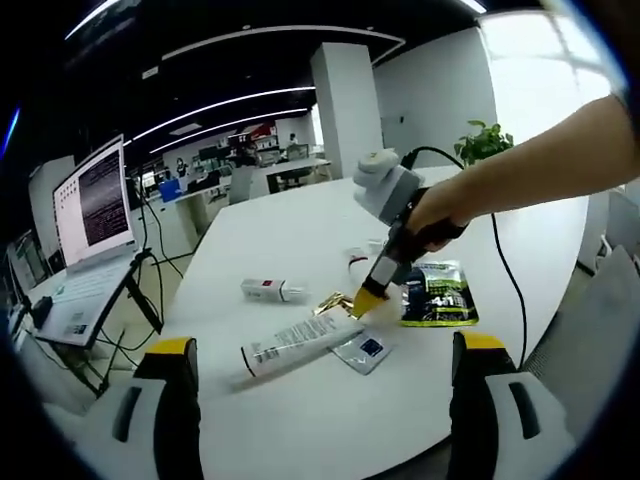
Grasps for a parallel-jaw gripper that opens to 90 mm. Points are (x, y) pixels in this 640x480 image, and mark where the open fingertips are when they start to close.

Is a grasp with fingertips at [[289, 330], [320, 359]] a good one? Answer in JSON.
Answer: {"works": true}

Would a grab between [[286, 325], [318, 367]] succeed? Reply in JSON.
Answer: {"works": true}

